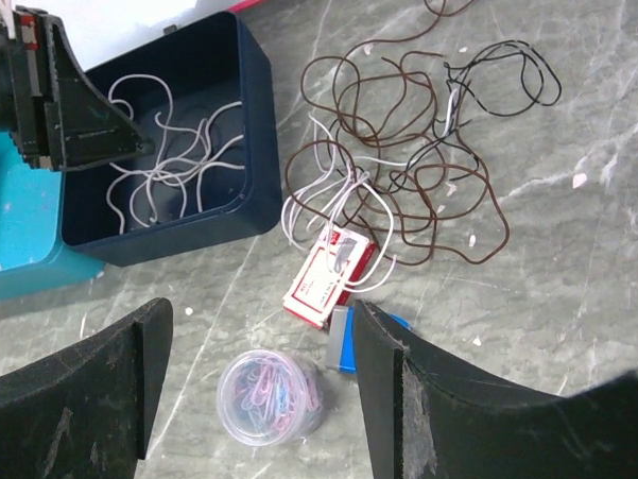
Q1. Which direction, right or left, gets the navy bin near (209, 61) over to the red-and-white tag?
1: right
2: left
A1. 1: right

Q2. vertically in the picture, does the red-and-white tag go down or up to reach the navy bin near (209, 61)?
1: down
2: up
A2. 2: up

